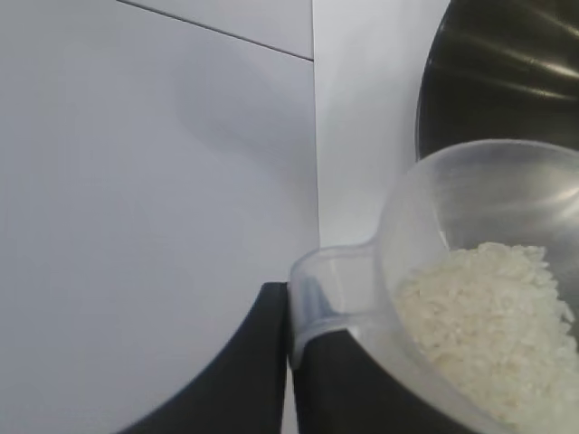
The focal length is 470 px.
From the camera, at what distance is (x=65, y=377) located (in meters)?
0.298

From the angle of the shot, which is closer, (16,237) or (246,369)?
(246,369)

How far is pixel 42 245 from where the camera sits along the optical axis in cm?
29.0

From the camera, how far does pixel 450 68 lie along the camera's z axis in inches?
10.60

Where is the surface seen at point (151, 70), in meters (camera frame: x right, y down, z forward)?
(-0.110, -0.101, 0.350)

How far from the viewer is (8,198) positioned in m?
0.277

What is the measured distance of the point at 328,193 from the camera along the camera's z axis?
46.1cm

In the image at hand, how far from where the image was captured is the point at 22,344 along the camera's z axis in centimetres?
28.2

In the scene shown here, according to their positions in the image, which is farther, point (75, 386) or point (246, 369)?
point (75, 386)

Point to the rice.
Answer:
(485, 317)

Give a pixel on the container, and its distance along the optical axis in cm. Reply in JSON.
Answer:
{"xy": [507, 80], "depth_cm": 26.6}

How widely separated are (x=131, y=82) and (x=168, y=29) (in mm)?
60

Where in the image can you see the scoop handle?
[330, 289]

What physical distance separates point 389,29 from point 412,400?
1.208 feet

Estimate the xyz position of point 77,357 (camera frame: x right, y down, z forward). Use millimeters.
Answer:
(-143, 98, 303)

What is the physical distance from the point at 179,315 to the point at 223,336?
0.148 feet

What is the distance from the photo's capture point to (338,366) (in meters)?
0.080

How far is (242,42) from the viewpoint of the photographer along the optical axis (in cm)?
41.6

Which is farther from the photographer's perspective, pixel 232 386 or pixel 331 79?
pixel 331 79

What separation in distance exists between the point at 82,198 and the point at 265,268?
167 mm
